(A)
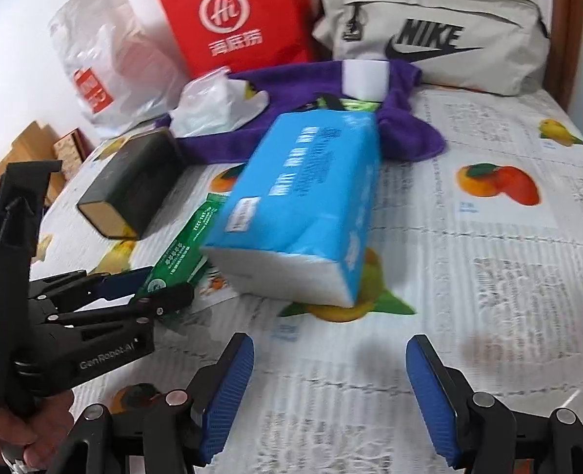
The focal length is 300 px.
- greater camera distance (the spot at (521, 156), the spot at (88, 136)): The spot at (88, 136)
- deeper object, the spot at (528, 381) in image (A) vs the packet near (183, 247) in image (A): The packet near (183, 247) in image (A)
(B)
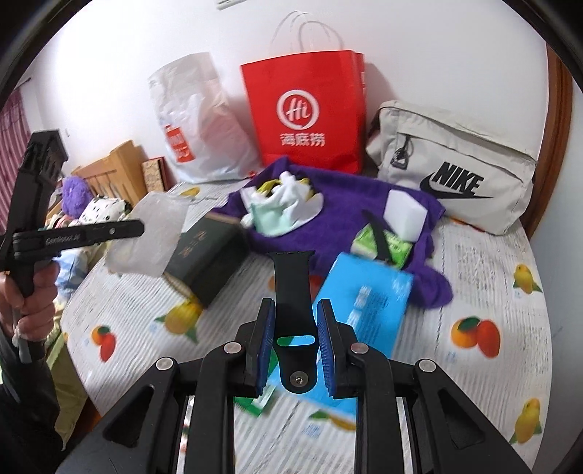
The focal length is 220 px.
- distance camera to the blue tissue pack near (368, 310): 189 millimeters
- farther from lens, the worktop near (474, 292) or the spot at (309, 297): The worktop near (474, 292)
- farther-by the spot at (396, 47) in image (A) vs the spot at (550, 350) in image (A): 218 millimeters
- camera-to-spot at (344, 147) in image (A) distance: 199 millimeters
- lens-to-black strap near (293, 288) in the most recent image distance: 133 millimeters
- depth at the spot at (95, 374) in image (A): 113 millimeters
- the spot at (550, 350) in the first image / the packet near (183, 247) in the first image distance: 273 millimeters
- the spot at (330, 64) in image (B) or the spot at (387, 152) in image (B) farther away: The spot at (387, 152) in image (B)
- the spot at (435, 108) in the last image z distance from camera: 324 millimeters
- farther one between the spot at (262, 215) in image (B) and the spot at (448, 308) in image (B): The spot at (262, 215) in image (B)
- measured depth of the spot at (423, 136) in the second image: 300 millimeters
